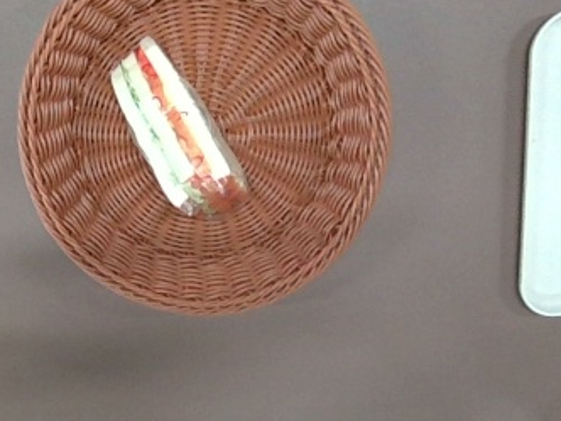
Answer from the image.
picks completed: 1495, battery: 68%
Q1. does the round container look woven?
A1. yes, it has a woven wicker look.

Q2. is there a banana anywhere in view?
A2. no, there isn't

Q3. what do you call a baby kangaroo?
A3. a joey

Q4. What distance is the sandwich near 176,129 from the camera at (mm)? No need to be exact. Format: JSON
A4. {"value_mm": 475}

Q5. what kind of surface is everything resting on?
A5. a plain grey surface

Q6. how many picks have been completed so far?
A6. 1495 picks

